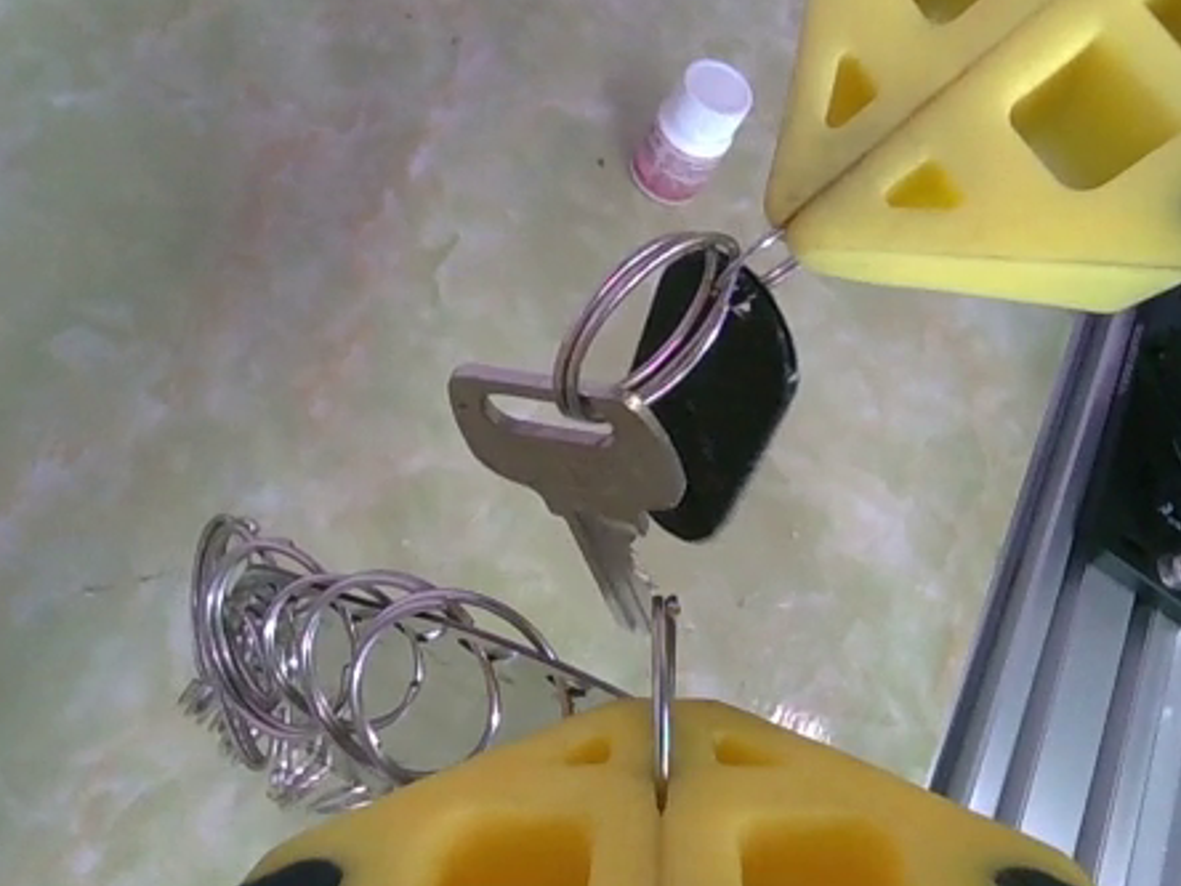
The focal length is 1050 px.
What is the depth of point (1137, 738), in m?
0.355
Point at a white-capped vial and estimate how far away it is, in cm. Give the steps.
Location: (690, 131)
Opposite edges: (656, 197), (730, 64)
Span in the image = sqrt((730 - 656)**2 + (197 - 64)**2) = 152 px
Physical span ~ 5.5 cm
Distance = focal length * physical span / span in the image = 1050 * 5.5 / 152 = 38.0 cm
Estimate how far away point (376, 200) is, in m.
0.347
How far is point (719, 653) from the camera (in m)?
0.314
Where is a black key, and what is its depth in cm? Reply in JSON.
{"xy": [716, 411], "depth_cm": 10.7}
